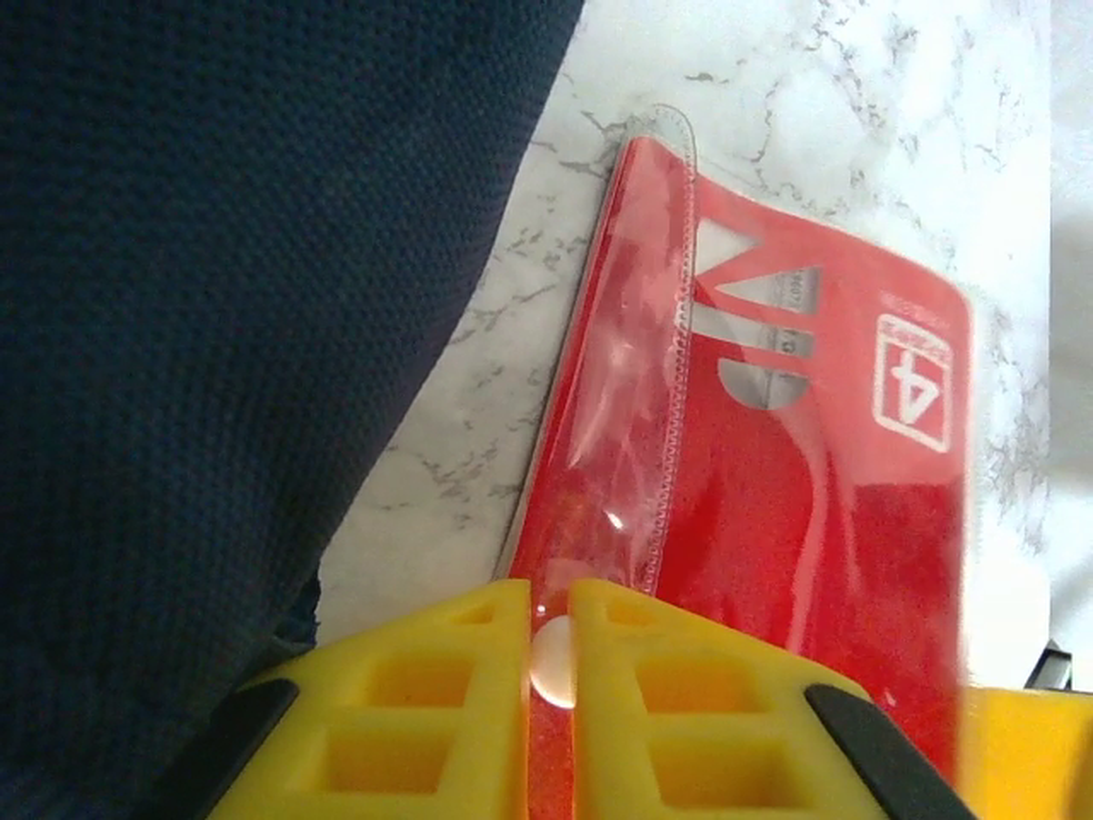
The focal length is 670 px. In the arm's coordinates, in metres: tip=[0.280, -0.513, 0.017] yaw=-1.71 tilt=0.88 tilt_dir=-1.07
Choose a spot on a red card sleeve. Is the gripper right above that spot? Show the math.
Red card sleeve: pixel (769, 479)
Where the gripper would land: (536, 610)
Error right in the image ≈ 0.069 m
Error up in the image ≈ 0.012 m
Image right, in the arm's axes = (cos(yaw), sin(yaw)) = (cos(-1.71), sin(-1.71)) = (-0.139, -0.990)
Image up, in the arm's axes = (-sin(yaw), cos(yaw)) = (0.990, -0.139)
Move = error right × image right + error up × image up = 0.069 × (-0.139, -0.990) + 0.012 × (0.990, -0.139) = (0.002, -0.070) m
Goal = tip + move = (0.280, -0.513) + (0.002, -0.070) = (0.282, -0.583) m
Length of the move = √(0.002² + (-0.070)²) = 0.070 m
Lined up (within 0.02 m)? 0.070 ≥ 0.02, so no
